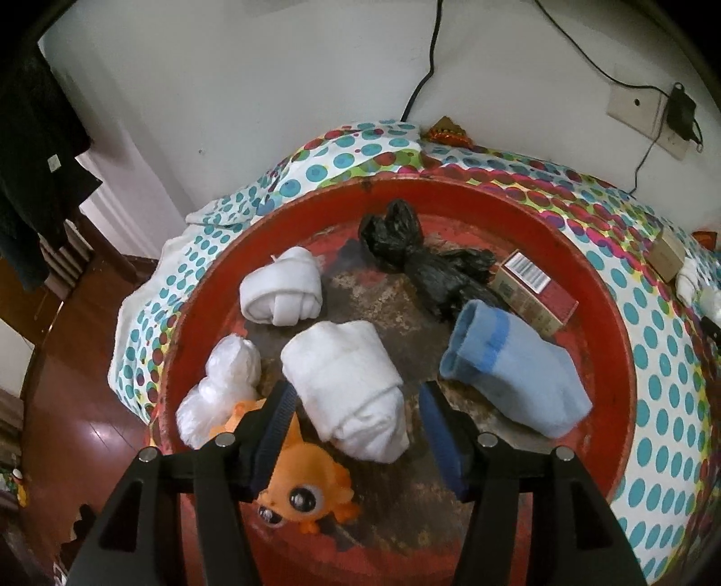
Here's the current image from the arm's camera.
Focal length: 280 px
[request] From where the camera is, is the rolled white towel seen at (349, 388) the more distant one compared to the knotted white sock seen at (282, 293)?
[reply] Nope.
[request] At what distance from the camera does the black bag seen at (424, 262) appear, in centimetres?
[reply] 18cm.
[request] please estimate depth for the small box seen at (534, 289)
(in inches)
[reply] 6in.
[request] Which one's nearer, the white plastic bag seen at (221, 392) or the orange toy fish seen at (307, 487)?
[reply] The orange toy fish.
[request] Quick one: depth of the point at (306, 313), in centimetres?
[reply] 18cm.
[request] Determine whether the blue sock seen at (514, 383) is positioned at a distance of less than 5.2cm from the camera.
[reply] Nope.
